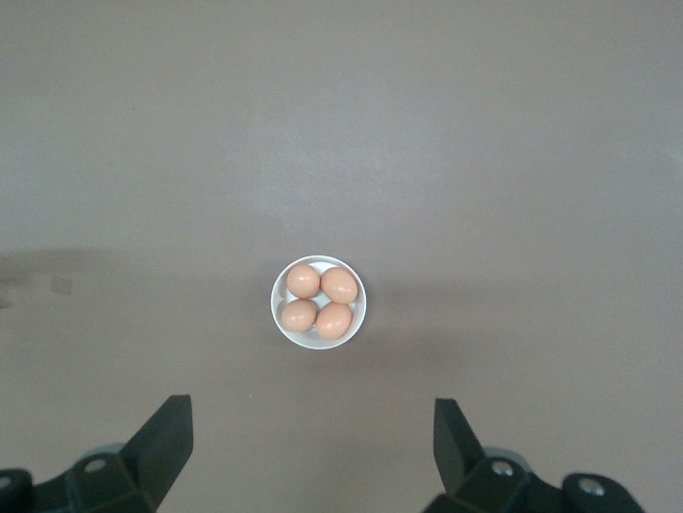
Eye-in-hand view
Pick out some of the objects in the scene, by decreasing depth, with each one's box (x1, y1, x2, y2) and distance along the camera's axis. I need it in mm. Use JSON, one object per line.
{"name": "white bowl", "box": [271, 255, 366, 349], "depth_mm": 534}
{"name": "brown egg", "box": [281, 299, 317, 332], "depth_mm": 517}
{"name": "brown egg", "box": [316, 302, 352, 340], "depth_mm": 514}
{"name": "brown egg", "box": [321, 267, 359, 304], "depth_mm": 511}
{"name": "brown egg", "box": [286, 264, 320, 298], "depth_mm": 509}

